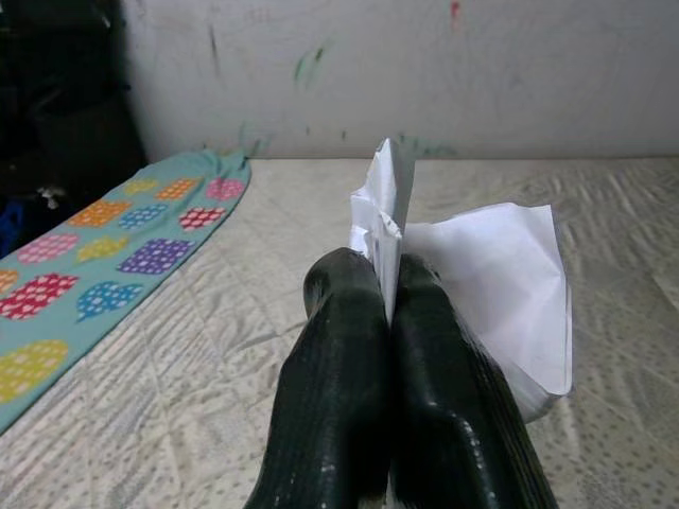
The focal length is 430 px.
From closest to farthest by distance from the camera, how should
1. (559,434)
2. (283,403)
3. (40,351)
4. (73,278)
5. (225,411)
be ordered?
(283,403), (559,434), (225,411), (40,351), (73,278)

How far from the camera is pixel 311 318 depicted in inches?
2.80

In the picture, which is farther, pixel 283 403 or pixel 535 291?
pixel 535 291

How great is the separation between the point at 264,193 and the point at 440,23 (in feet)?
2.188

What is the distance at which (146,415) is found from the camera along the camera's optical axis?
60.8cm

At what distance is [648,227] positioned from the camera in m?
0.869

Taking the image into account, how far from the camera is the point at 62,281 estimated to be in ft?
3.075

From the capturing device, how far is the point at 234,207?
3.830 ft

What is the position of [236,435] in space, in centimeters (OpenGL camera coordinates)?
(-13.3, -24.1, -56.2)

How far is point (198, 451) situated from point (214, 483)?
0.180 ft

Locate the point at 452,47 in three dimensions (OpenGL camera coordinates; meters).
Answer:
(0.315, 0.558, -1.180)

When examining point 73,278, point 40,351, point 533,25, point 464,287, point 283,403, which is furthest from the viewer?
point 533,25

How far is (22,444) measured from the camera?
595 millimetres

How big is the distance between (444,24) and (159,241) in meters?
0.935

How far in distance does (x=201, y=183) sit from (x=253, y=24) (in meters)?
0.512

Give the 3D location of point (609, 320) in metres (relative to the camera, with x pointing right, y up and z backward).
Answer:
(0.421, -0.109, -0.666)

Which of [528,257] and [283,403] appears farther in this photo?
[528,257]

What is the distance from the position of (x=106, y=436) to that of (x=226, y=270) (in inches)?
15.37

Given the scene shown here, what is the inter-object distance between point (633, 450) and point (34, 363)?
34.74 inches

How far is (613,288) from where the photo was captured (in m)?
0.729

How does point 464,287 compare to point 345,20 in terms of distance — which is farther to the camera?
point 345,20

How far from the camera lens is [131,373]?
681mm

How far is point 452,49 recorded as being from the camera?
1183 millimetres
